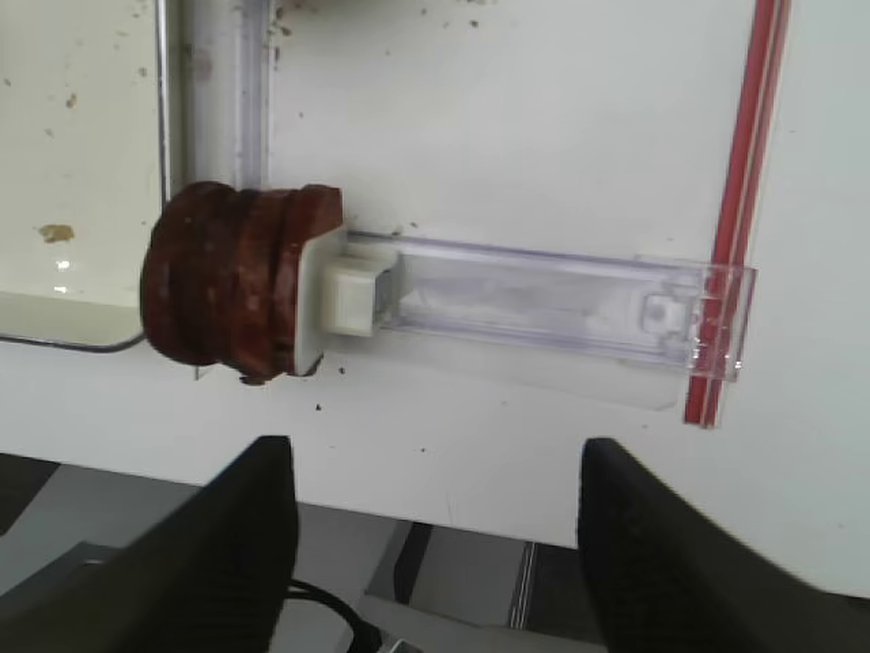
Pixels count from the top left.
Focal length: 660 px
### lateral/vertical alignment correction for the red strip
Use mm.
Right by 96 millimeters and up by 23 millimeters

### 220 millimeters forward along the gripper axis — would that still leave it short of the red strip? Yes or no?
No

